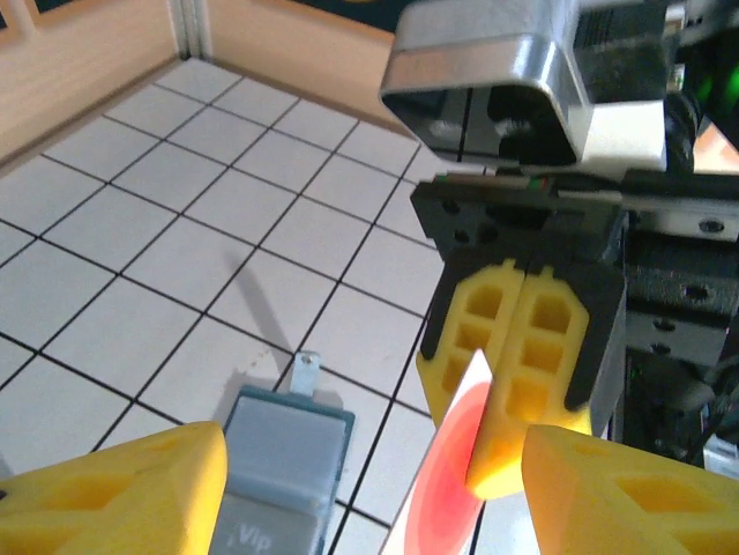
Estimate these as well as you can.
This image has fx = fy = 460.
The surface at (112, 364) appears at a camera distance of 40.0 cm.
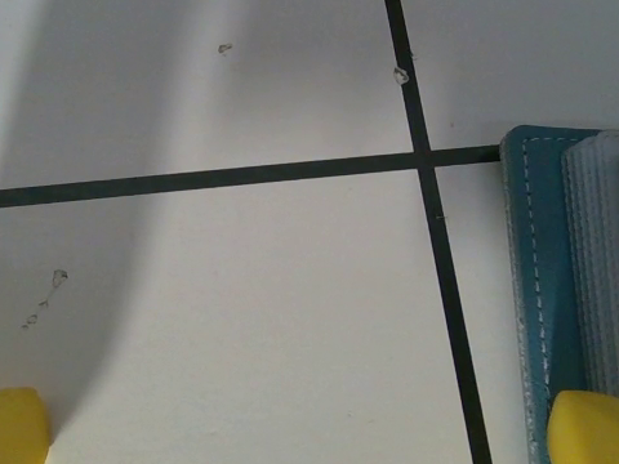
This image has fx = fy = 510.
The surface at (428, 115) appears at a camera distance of 11.8 cm.
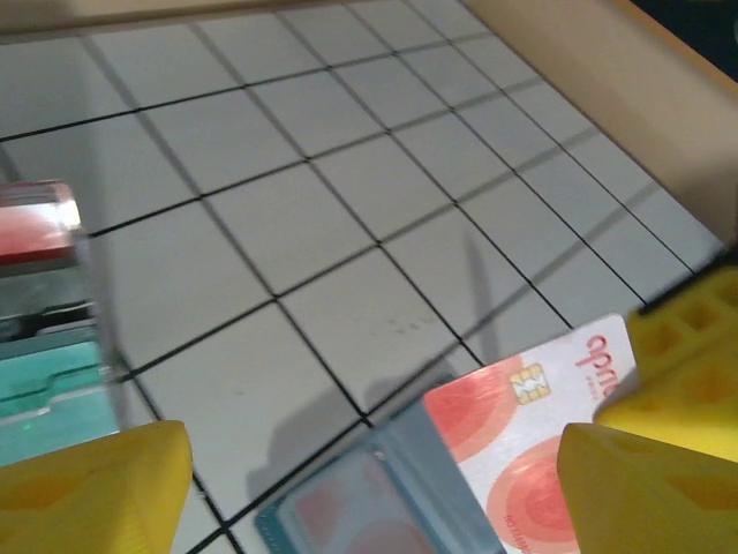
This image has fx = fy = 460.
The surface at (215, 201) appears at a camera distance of 34.3 cm.
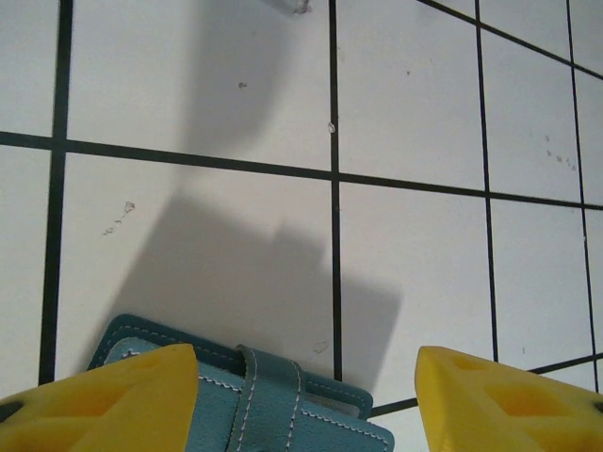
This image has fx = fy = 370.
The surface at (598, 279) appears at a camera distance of 25.2 cm.
